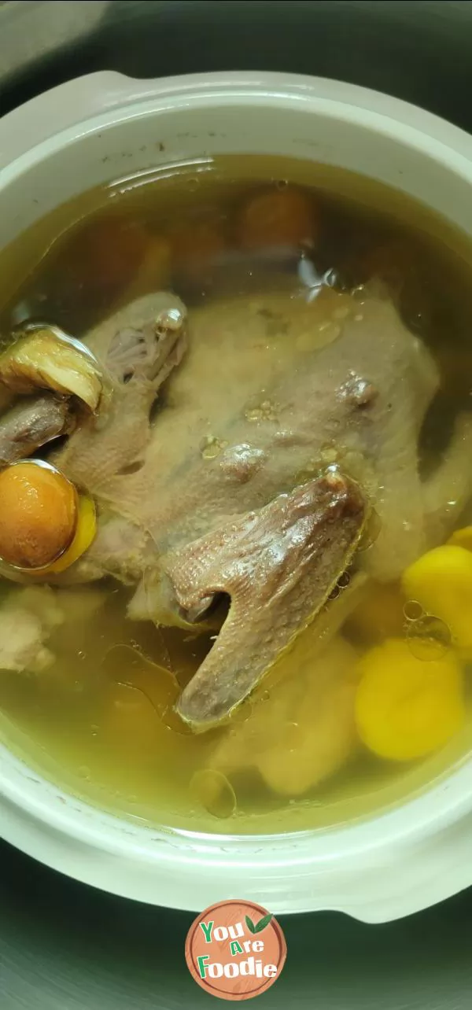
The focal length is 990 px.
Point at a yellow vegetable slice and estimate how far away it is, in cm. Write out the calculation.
Location: (407, 702)
Opposite edges: (397, 639), (415, 757)
Apparent size = √((415 - 397)² + (757 - 639)²) = 119 px
True size ≈ 3.1 cm
Distance from the camera = focal length · true size / apparent size = 990 · 3.1 / 119 = 25.8 cm
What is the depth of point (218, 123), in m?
0.252
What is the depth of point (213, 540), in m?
0.238
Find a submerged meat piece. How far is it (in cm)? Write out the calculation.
Location: (263, 585)
Opposite edges: (180, 714), (337, 476)
Apparent size = √((337 - 180)² + (714 - 476)²) = 285 px
True size ≈ 6.7 cm
Distance from the camera = focal length · true size / apparent size = 990 · 6.7 / 285 = 23.3 cm
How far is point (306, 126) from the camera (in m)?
0.250
